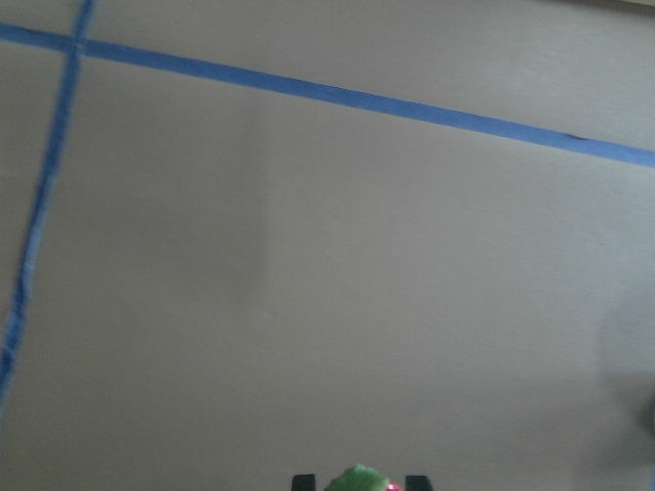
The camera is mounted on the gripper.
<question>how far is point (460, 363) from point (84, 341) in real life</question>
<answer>Approximately 21.7 cm</answer>
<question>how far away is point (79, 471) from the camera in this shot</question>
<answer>Approximately 26.8 cm</answer>
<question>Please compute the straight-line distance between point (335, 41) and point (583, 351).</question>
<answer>Approximately 23.9 cm</answer>
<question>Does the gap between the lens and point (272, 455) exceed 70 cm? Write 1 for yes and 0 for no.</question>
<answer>0</answer>
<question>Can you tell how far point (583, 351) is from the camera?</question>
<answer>Approximately 28.9 cm</answer>
